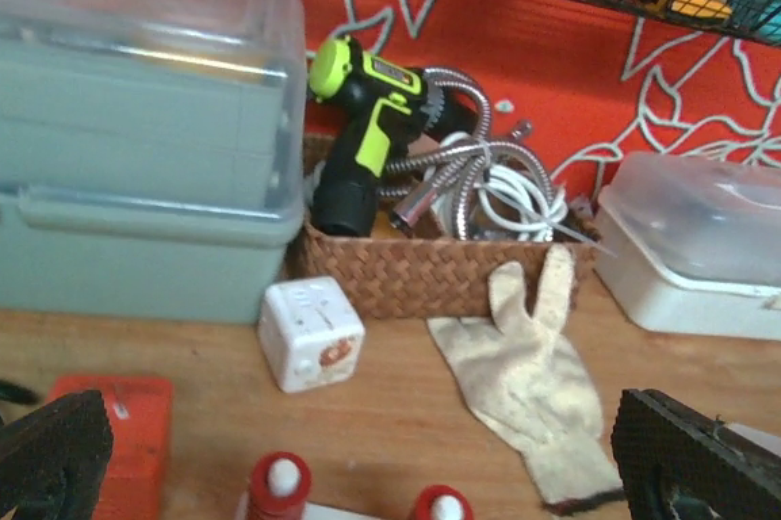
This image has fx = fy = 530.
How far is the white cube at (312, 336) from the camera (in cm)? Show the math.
Actual size ≈ 7.6 cm
Edges: (298, 281), (324, 384)
Size in pixels = sqrt((324 - 298)^2 + (384 - 281)^2) = 106 px
Depth = focal length * actual size / size in pixels = 530 * 7.6 / 106 = 38.0 cm
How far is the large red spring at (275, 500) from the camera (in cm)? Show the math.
Actual size ≈ 2.6 cm
Edges: (248, 498), (305, 504)
Size in pixels = sqrt((305 - 248)^2 + (504 - 498)^2) = 57 px
Depth = focal length * actual size / size in pixels = 530 * 2.6 / 57 = 24.2 cm
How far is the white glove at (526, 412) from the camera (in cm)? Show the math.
Actual size ≈ 17.1 cm
Edges: (496, 270), (546, 504)
Size in pixels = sqrt((546 - 496)^2 + (504 - 270)^2) = 239 px
Depth = focal length * actual size / size in pixels = 530 * 17.1 / 239 = 37.9 cm
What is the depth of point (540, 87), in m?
0.564
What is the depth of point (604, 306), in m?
0.534
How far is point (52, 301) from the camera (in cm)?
37.1
